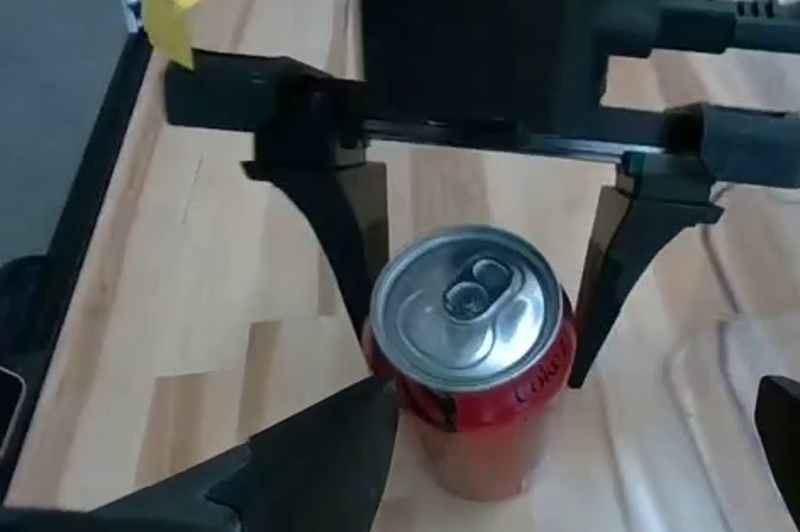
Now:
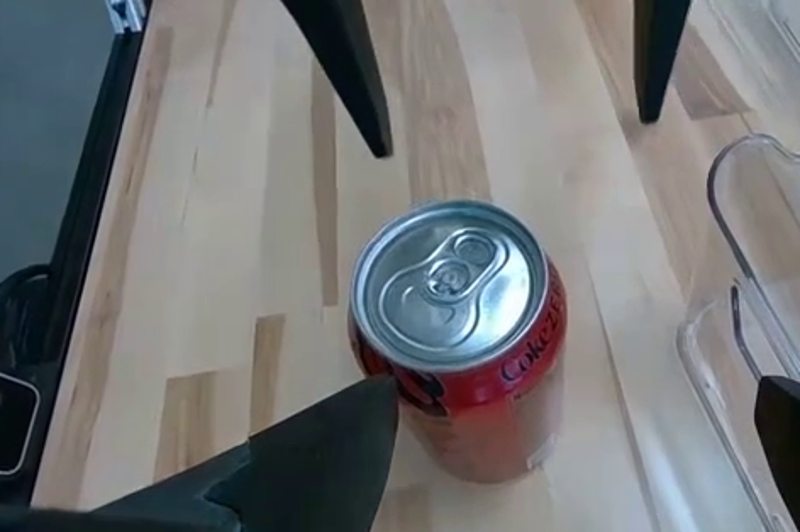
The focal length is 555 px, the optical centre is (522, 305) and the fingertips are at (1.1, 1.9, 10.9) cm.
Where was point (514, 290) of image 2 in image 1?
[529, 316]
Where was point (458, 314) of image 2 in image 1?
[474, 336]
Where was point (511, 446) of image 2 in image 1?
[507, 467]
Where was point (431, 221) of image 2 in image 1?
[452, 243]
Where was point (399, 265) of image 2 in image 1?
[419, 284]
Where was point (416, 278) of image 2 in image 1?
[435, 298]
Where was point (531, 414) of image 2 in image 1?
[528, 438]
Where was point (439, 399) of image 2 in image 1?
[451, 417]
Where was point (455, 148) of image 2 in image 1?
[462, 174]
